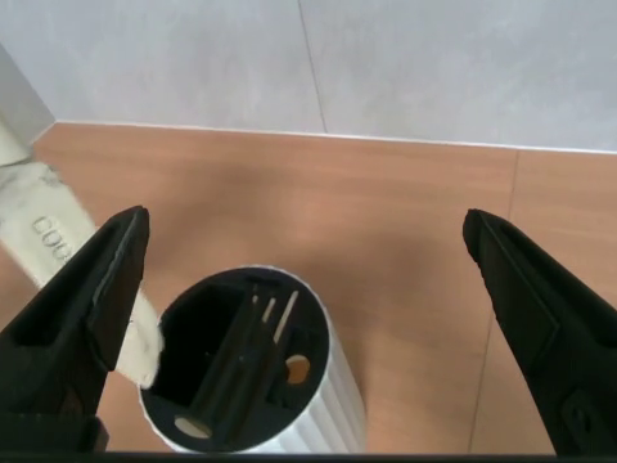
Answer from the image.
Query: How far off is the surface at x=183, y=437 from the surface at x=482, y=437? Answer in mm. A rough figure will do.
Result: 276
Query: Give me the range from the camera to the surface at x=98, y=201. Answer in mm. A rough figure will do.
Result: 766
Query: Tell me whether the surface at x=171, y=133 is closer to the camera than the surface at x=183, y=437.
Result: No.
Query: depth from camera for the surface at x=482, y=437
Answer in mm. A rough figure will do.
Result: 387
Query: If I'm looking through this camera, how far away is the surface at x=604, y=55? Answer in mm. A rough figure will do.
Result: 480
